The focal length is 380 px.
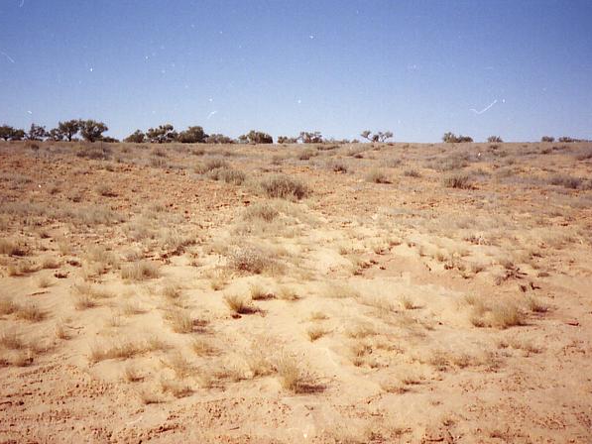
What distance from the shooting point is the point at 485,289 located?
6232 millimetres

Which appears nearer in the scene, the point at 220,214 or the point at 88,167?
the point at 220,214

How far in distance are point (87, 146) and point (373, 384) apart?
2310cm

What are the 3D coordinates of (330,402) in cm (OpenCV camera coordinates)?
(32, 169, 353)

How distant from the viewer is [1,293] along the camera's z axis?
18.0ft

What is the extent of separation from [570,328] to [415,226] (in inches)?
181

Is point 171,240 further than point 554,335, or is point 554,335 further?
point 171,240

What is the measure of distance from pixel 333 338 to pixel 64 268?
505cm

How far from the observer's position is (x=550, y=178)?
52.3 feet

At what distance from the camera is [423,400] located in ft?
11.7

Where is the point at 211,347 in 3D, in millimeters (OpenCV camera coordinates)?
(-1008, 1496, 4459)

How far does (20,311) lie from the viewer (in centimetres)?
493

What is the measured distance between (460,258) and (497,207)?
16.7 feet

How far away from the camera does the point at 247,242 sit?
8.15m

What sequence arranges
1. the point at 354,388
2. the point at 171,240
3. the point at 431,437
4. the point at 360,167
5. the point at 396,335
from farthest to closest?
the point at 360,167 → the point at 171,240 → the point at 396,335 → the point at 354,388 → the point at 431,437

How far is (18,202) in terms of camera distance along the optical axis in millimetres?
9908

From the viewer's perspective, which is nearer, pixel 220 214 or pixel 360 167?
pixel 220 214

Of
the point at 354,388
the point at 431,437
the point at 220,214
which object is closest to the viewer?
the point at 431,437

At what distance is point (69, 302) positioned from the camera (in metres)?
5.44

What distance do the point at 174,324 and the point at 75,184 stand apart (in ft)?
31.7

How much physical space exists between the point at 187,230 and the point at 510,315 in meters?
6.70

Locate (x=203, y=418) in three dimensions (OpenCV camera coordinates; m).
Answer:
(-0.81, 1.72, 3.27)

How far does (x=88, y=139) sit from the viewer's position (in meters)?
42.0
